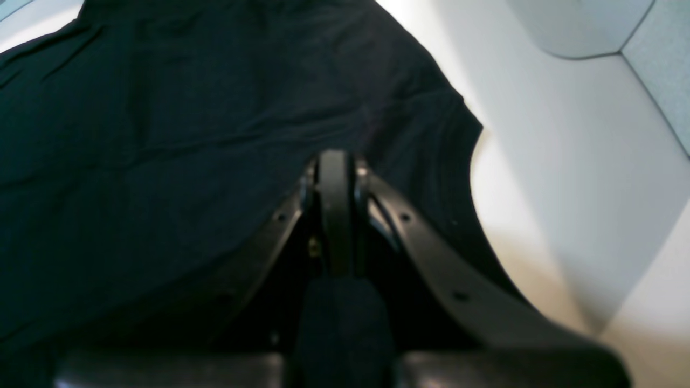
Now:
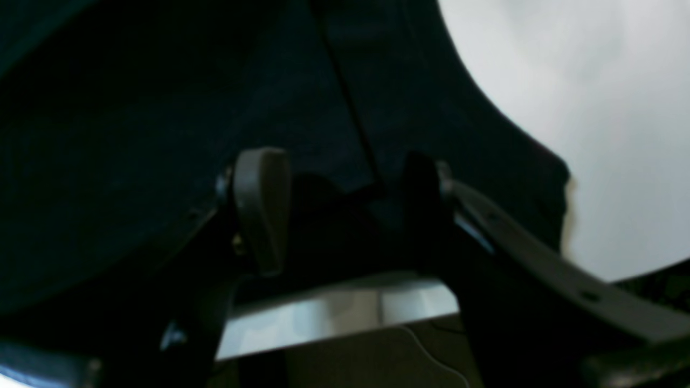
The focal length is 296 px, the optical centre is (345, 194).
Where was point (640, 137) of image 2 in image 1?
out of view
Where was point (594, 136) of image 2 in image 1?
out of view
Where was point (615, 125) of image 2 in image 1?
out of view
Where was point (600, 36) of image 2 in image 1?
out of view
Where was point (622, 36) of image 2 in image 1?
out of view
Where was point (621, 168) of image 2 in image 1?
out of view
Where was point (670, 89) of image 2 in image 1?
out of view
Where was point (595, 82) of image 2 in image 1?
out of view
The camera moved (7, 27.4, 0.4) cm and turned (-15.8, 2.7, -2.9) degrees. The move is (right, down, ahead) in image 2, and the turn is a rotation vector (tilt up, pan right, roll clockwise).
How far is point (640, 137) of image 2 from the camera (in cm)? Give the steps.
Same point in image 1: out of view, so can't triangulate
Estimated depth ≈ 13.7 cm
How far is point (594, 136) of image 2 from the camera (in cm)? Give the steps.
Same point in image 1: out of view, so can't triangulate
Estimated depth ≈ 13.7 cm
